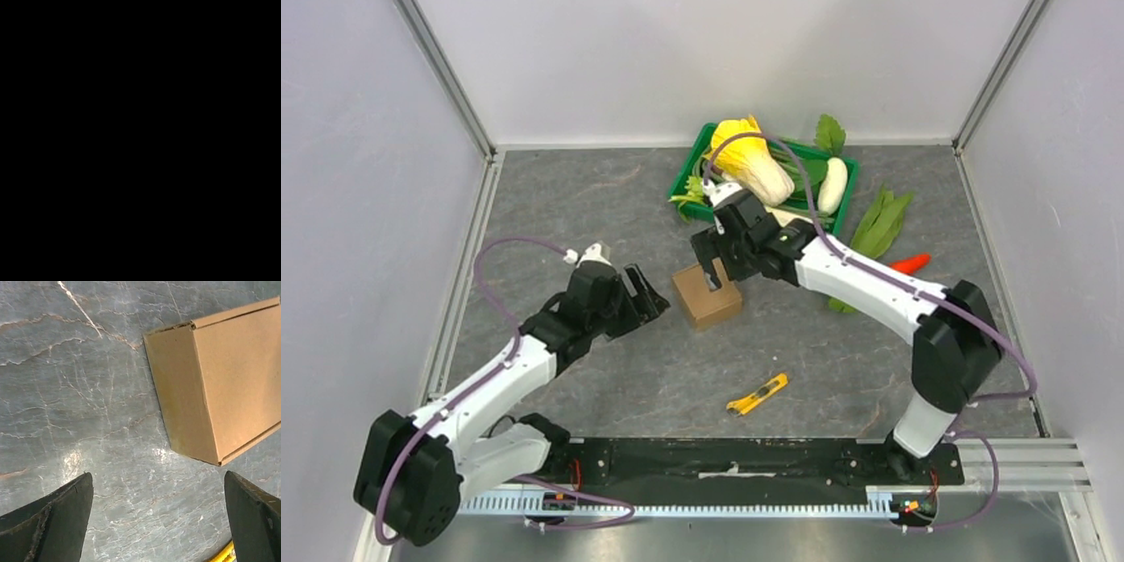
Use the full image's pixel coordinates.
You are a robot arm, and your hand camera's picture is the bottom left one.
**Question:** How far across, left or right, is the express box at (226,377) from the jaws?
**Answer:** I'd say 5.2 centimeters to the right.

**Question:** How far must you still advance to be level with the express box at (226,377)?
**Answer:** I'd say 8.9 centimeters.

